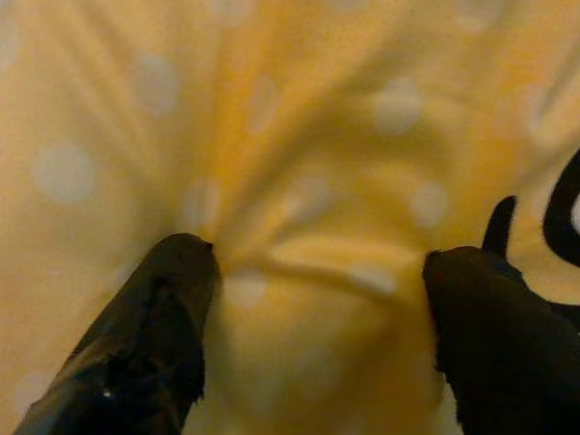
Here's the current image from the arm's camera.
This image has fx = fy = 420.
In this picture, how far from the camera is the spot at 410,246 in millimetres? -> 99mm.
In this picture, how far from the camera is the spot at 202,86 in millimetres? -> 88mm.
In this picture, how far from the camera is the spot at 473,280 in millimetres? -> 84mm.
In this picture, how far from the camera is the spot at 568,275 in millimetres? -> 102mm.
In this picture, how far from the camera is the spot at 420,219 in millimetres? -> 98mm.
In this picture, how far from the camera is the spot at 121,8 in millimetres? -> 82mm.
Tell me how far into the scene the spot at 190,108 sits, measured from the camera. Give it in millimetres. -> 89mm.
